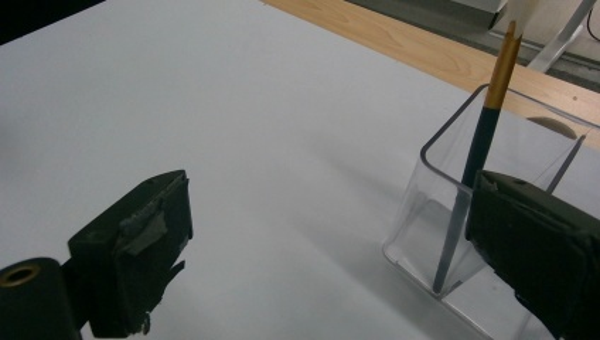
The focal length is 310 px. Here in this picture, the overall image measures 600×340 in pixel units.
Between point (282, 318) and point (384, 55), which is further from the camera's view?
point (384, 55)

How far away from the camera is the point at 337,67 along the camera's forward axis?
0.32 meters

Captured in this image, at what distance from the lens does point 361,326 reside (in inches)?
7.01

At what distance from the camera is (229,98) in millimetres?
299

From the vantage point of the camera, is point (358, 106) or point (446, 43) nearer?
point (358, 106)

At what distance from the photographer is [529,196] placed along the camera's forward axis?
73mm

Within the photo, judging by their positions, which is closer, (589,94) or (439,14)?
(589,94)

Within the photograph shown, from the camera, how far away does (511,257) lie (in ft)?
0.25

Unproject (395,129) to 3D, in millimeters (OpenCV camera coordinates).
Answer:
(82, -34, 262)

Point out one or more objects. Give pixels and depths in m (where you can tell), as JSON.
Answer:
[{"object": "dark blue pencil", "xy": [479, 146], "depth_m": 0.144}, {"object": "clear square plastic holder", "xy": [454, 234]}]

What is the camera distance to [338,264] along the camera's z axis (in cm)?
20.0

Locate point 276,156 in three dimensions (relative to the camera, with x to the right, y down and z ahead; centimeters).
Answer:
(-1.9, -1.1, 25.4)

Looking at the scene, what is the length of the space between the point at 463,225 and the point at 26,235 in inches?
11.43

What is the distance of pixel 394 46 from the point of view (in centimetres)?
36.5

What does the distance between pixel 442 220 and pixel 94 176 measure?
0.868 ft

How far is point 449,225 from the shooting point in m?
0.13

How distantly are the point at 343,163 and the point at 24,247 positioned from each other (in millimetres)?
244

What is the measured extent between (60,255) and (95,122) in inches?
5.24
